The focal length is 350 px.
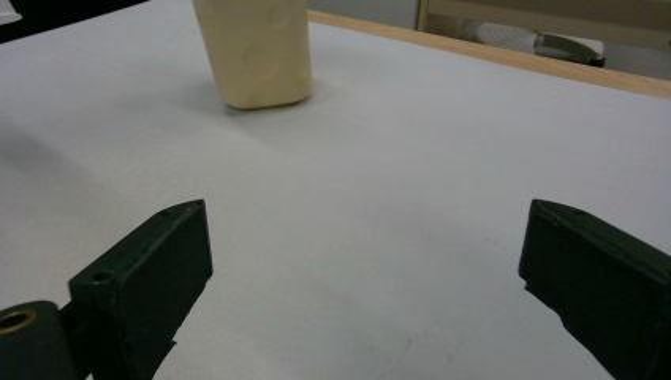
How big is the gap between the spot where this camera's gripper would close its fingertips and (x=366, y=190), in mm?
116

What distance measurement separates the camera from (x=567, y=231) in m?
0.08

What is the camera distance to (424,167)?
0.793 feet

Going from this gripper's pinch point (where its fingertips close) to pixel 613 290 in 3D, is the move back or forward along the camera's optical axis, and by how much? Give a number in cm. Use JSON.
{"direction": "back", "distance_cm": 4.5}

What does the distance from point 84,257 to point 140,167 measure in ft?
0.26

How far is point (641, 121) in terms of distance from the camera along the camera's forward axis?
10.79 inches

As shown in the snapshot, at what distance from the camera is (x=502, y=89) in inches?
12.51

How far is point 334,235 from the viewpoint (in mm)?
201

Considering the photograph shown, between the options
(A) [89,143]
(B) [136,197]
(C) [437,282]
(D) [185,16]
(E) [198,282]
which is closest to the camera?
(E) [198,282]

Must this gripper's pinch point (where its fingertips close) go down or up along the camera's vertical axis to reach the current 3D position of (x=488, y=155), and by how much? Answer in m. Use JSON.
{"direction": "up", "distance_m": 0.031}

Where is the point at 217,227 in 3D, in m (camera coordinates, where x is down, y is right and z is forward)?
(0.023, -0.071, 0.208)

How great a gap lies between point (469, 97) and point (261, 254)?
232 millimetres

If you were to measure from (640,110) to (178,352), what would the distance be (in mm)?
378

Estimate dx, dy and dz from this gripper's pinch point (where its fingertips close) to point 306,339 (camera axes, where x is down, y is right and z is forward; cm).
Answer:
(6.2, -2.2, 4.5)

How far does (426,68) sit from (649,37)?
1176 millimetres

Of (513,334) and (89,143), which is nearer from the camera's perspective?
(513,334)

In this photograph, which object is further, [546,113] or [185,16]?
[185,16]

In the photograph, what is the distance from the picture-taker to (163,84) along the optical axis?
348 millimetres

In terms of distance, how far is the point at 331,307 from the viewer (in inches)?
6.63

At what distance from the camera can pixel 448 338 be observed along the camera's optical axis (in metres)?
0.16

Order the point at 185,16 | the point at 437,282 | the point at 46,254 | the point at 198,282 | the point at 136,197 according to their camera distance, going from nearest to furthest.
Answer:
1. the point at 198,282
2. the point at 437,282
3. the point at 46,254
4. the point at 136,197
5. the point at 185,16

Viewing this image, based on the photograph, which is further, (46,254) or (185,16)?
(185,16)

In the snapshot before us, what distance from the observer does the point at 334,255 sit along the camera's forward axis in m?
0.19

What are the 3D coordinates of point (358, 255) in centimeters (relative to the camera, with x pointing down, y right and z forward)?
(3.7, 1.3, 19.0)

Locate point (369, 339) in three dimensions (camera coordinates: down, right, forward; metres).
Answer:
(0.069, 0.016, 0.157)

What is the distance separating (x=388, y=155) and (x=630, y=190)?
0.512 ft

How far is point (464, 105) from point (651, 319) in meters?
0.26
